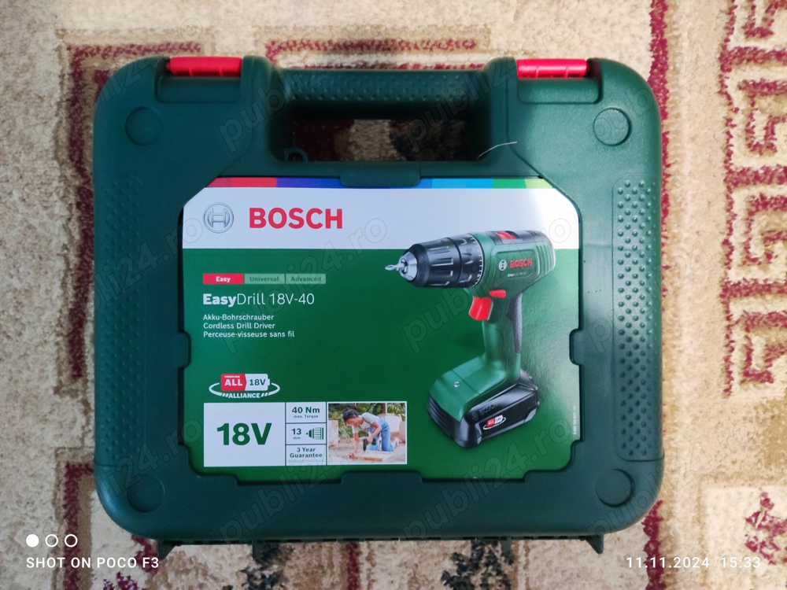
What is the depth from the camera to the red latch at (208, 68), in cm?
38.3
